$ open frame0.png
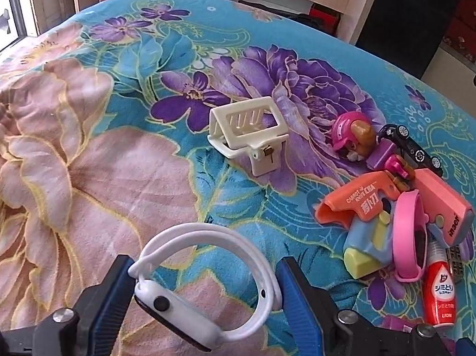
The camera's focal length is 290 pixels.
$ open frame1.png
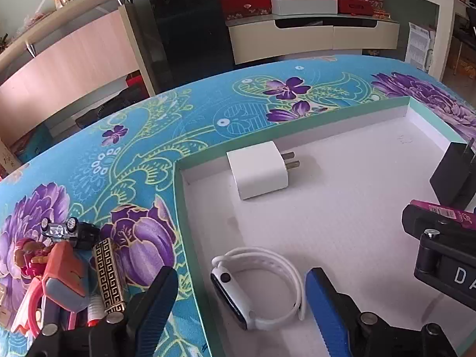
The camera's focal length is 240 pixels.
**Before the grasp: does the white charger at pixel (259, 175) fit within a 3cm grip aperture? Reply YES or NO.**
NO.

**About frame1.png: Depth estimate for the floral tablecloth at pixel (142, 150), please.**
Roughly 26.1cm.

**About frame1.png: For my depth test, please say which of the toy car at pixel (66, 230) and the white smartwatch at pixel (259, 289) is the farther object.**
The toy car.

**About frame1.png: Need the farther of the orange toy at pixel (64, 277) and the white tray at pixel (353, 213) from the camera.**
The white tray.

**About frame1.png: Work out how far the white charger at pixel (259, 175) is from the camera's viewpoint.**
Roughly 18.2cm.

